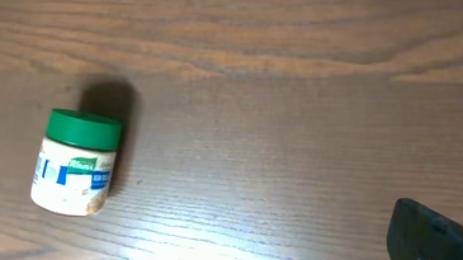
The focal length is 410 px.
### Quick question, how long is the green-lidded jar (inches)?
3.5

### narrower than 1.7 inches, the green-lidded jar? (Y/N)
N

